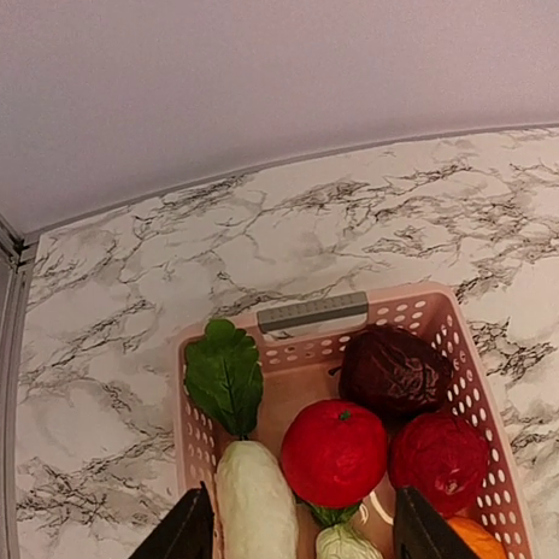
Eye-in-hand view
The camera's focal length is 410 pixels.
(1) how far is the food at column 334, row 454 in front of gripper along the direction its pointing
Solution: I'd say 12cm.
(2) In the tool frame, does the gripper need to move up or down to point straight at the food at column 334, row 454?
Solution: The gripper should go down.
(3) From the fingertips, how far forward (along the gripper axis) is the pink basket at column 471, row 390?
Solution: Estimated 15cm.
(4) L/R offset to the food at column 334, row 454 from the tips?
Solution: 2cm right, approximately.
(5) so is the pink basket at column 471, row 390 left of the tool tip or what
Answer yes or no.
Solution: No.
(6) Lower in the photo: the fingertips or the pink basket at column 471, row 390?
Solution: The fingertips are lower in the photo.
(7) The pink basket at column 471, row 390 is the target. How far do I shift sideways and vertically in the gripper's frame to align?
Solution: Go 12cm right and 8cm down.
